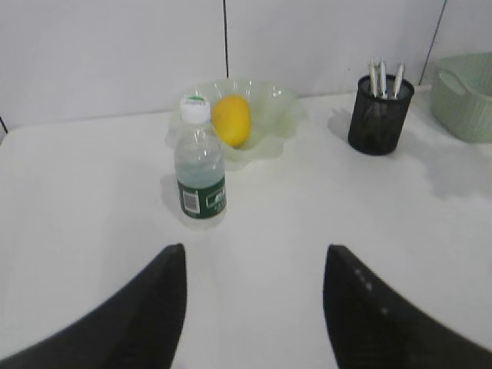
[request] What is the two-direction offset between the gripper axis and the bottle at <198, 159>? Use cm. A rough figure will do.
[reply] 6 left; 6 down
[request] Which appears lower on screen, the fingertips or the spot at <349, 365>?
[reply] the spot at <349, 365>
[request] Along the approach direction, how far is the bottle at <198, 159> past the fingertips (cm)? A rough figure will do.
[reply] 30
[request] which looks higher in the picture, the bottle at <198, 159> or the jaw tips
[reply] the bottle at <198, 159>
